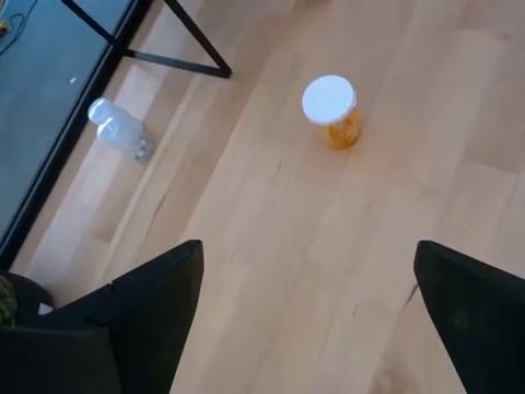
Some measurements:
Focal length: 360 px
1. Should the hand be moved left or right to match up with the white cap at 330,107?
right
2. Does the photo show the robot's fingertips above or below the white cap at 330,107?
below
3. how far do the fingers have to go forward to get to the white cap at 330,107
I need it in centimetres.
about 21.2 centimetres
